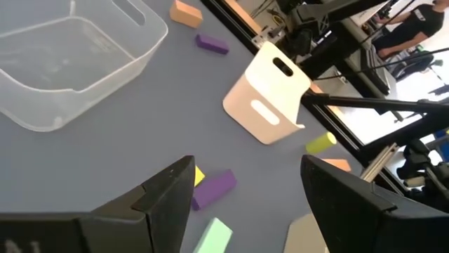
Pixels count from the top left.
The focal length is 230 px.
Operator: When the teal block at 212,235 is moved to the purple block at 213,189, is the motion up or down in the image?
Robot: up
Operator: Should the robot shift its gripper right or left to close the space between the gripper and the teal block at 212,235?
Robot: left
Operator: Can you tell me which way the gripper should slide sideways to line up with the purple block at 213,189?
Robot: left
